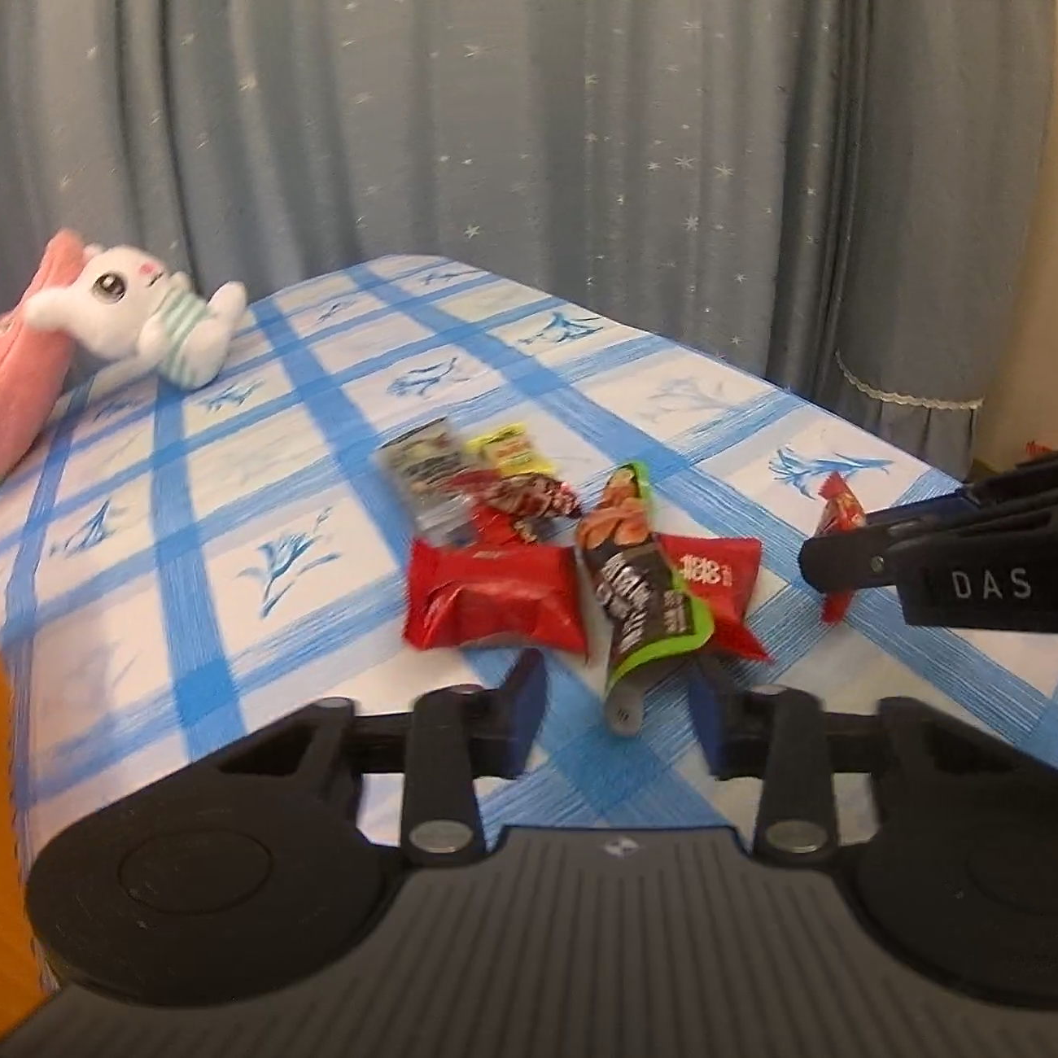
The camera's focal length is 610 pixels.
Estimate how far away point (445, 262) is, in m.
0.617
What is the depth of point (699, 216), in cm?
100.5
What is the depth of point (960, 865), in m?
0.049
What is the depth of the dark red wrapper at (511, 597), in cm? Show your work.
Real size ≈ 6.0 cm
Edges: (408, 593), (578, 600)
Size in pixels = √((578 − 408)² + (600 − 593)²) = 170 px
Distance from the camera = focal length × real size ÷ size in pixels = 610 × 6.0 ÷ 170 = 21.5 cm
